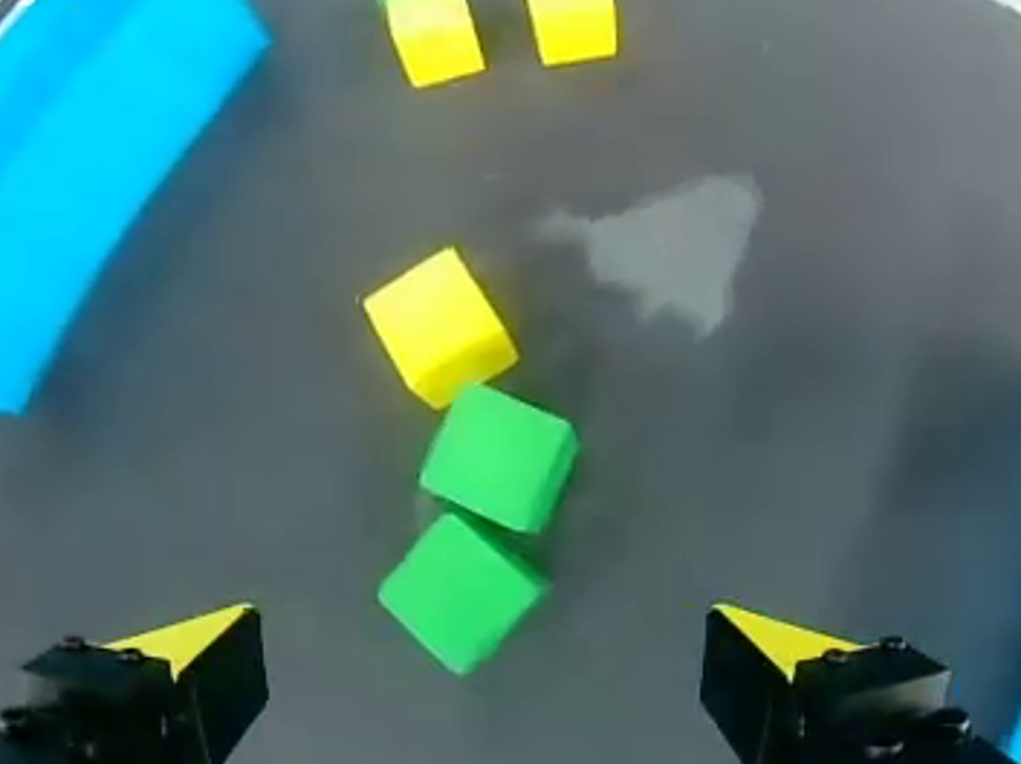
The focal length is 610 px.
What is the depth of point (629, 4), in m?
0.216
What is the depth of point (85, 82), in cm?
17.2
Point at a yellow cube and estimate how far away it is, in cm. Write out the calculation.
Position in the image: (443, 325)
Edges: (393, 360), (486, 302)
Apparent size = √((486 − 393)² + (360 − 302)²) = 110 px
Physical size ≈ 2.9 cm
Depth = focal length × physical size ÷ apparent size = 610 × 2.9 ÷ 110 = 16.1 cm
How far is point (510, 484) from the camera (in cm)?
14.1
